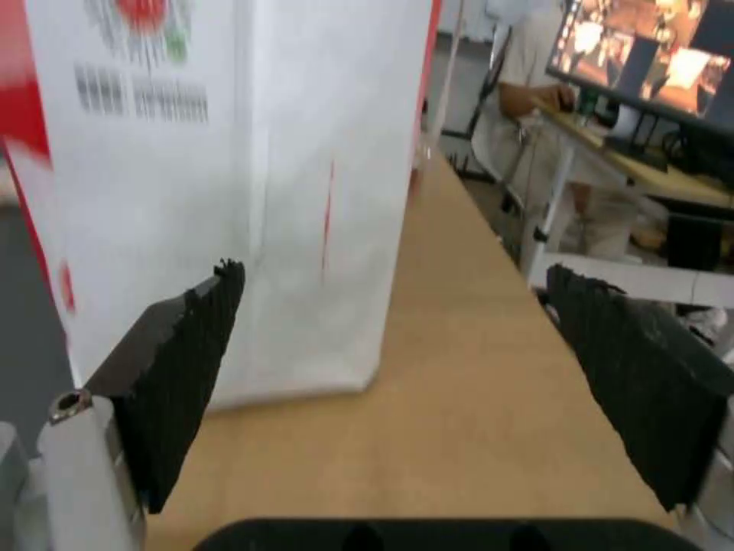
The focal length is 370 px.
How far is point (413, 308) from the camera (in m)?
0.388
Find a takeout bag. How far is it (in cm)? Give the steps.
Pixel: (229, 192)
Edge pixels: (25, 204), (404, 204)
Size in pixels = 404 - 25 = 379 px
Real size ≈ 20.8 cm
Depth = focal length · real size / size in pixels = 370 · 20.8 / 379 = 20.3 cm
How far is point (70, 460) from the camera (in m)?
0.062
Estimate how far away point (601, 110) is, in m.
1.255
